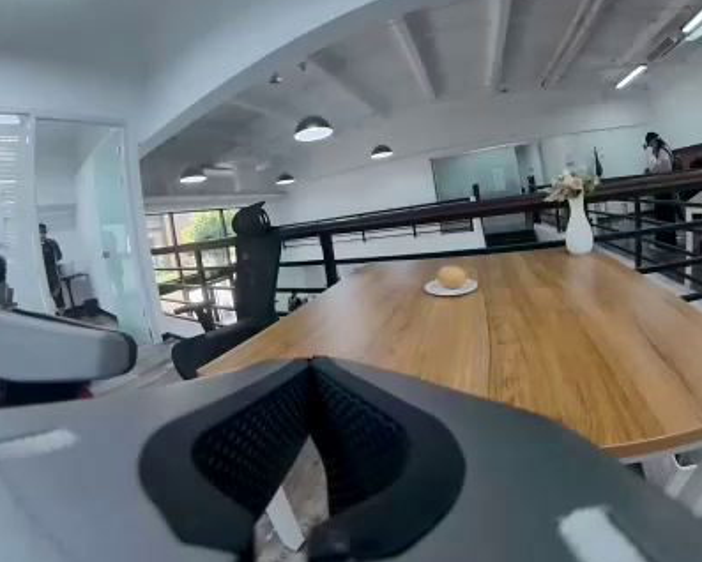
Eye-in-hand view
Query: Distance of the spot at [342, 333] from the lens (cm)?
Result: About 65.2 cm from the camera.
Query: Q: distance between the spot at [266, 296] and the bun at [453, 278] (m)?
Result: It's about 0.896 m.
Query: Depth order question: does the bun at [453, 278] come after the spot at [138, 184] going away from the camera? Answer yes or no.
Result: no
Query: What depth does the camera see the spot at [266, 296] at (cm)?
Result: Somewhere near 130.3 cm.
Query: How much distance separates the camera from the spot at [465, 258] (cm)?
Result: Around 112.5 cm.
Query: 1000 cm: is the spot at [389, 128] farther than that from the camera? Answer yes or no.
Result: no
